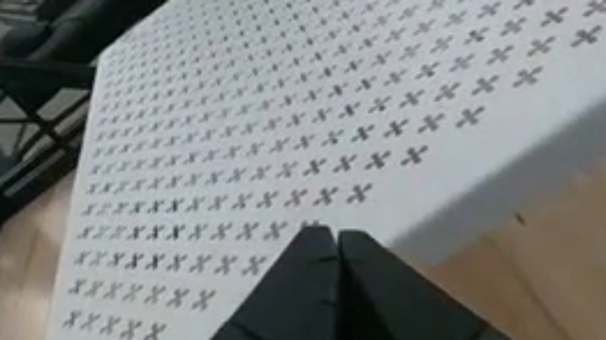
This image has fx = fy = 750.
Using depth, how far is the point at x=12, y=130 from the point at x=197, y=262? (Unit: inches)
approx. 28.5 in
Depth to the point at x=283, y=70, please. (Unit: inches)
approx. 10.5 in
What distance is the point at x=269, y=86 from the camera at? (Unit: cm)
approx. 26.6 cm
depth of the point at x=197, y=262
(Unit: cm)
approx. 20.6 cm
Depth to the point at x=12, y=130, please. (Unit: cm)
approx. 85.7 cm
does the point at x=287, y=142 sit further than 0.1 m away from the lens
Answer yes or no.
yes
